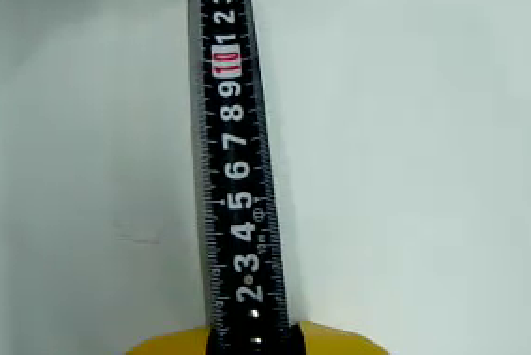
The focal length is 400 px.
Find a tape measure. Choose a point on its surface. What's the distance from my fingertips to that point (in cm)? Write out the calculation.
Where the fingertips would meet: pixel (271, 321), depth ≈ 12.5 cm
Tape measure: pixel (239, 218), depth ≈ 12.1 cm
Ahead = object depth - fingertip depth = 12.1 - 12.5 = -0.4 cm
Right of the fingertips ≈ -1.0 cm
Down from the fingertips ≈ -3.7 cm
Distance = √(ahead² + right² + down²) = √((-0.4)² + (-1.0)² + (-3.7)²) = 3.9 cm
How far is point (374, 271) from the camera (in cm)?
13.1
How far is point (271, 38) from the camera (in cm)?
15.8
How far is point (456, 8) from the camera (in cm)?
15.9
